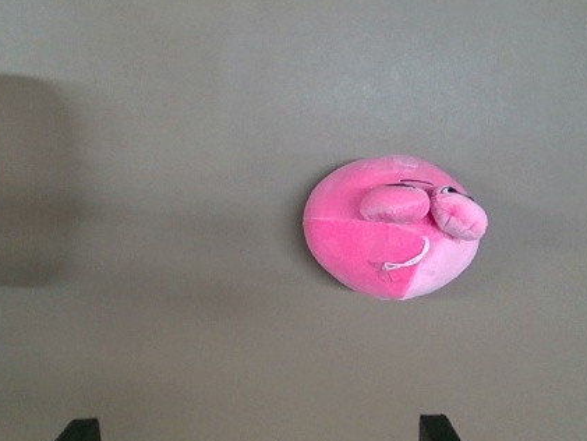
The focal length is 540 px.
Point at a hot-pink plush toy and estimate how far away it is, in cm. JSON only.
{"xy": [395, 228], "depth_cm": 50.2}
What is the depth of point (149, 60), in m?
0.624
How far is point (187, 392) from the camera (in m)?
0.695
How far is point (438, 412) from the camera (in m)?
0.695
